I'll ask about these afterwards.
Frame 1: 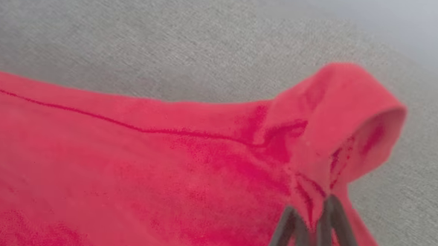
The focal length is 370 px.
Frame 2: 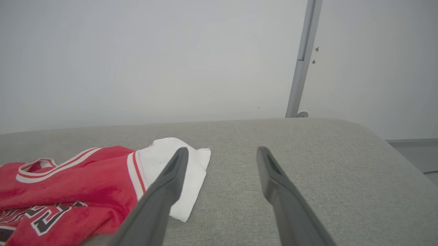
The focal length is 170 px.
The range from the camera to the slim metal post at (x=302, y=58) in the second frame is 53 cm.
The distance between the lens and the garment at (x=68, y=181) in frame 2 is 22 cm.
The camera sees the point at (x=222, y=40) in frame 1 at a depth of 29 cm.
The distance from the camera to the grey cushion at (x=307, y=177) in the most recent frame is 26 cm.
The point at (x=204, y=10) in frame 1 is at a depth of 30 cm.
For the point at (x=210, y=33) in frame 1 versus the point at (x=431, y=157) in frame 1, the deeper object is the point at (x=210, y=33) in frame 1.
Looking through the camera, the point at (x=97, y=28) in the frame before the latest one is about 31 cm away.
